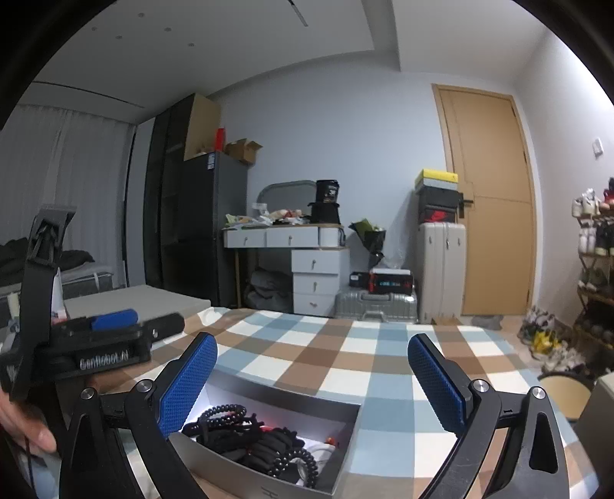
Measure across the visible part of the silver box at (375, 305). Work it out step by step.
Actual span ≈ 45.1 cm
Edges: (335, 304), (417, 307)
Span in pixels = √((417 - 335)² + (307 - 304)²) = 82 px
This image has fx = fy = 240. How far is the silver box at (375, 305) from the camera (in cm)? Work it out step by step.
Distance = focal length × actual span / span in pixels = 240 × 45.1 / 82 = 132.0 cm
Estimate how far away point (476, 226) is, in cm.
158.2
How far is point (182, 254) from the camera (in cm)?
197.8
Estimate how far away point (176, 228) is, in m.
2.022
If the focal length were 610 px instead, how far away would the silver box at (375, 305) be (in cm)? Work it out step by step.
Distance = focal length × actual span / span in pixels = 610 × 45.1 / 82 = 335.5 cm
